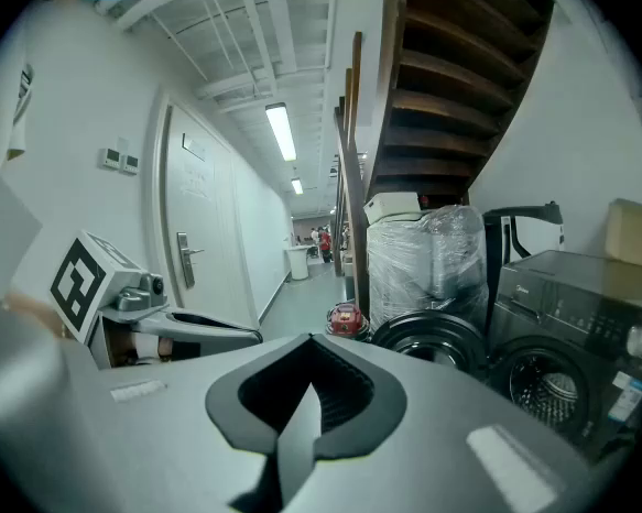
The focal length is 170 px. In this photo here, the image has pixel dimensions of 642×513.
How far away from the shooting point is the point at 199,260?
97.2 cm

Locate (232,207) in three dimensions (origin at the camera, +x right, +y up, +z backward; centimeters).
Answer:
(-90.6, 50.6, -155.3)

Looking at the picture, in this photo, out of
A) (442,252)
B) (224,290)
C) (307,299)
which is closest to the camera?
(442,252)

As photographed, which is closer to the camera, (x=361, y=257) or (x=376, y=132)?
(x=376, y=132)

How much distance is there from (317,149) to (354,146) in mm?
1527

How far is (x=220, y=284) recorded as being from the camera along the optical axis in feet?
3.980

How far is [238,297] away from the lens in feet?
4.949

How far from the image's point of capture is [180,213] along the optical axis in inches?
31.26

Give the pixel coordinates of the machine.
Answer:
(554, 352)

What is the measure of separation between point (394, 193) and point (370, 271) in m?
0.555

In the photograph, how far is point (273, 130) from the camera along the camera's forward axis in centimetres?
150.4

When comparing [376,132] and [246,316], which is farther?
[246,316]

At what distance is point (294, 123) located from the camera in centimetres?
185.0

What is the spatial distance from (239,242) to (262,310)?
100.1 centimetres

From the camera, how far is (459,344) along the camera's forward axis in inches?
16.95

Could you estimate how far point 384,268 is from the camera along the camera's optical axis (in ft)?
3.087

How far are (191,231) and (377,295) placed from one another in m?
1.295

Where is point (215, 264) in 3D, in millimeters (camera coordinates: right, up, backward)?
(-824, -66, -1164)
